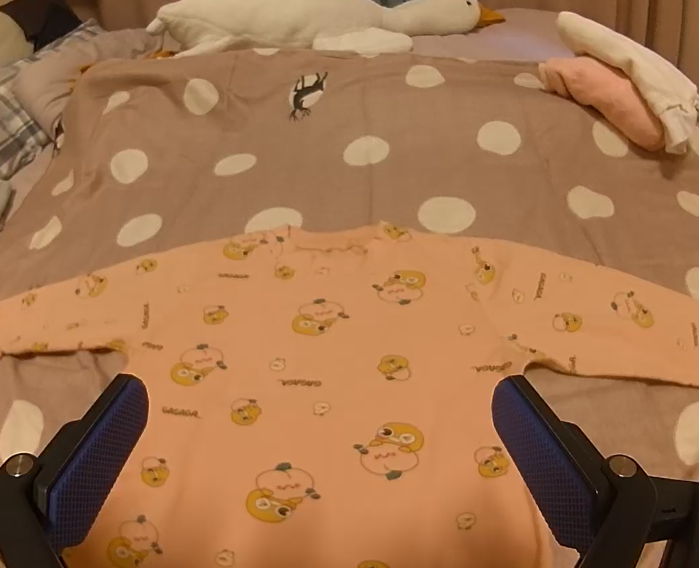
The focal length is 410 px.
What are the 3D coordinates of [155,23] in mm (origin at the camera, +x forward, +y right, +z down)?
(694, -417, -565)

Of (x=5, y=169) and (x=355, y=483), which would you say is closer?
(x=355, y=483)

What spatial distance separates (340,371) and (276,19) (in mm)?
723

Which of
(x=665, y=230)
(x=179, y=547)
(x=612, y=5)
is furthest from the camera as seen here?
(x=612, y=5)

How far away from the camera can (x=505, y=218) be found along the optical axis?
44.9 cm

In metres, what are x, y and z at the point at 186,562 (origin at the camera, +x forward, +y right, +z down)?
(0.209, -0.102, 0.184)

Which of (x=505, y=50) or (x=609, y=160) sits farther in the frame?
(x=505, y=50)

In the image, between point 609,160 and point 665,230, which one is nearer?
point 665,230

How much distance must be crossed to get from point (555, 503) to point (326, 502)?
0.202m

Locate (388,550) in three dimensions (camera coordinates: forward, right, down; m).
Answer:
(0.217, 0.026, 0.165)

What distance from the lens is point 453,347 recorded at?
0.329 meters

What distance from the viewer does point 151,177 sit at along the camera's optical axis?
1.962ft

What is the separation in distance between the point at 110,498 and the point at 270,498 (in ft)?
0.408

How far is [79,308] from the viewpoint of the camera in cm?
39.6

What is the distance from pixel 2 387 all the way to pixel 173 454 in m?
0.234

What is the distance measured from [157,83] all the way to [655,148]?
866 mm

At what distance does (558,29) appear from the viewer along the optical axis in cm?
53.2

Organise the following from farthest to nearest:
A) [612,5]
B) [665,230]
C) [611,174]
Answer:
[612,5]
[611,174]
[665,230]

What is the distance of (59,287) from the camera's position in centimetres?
42.5

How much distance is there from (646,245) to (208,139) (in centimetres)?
67.0

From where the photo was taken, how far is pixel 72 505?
0.062 metres

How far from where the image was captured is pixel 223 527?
0.755 ft

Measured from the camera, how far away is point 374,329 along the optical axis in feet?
1.147
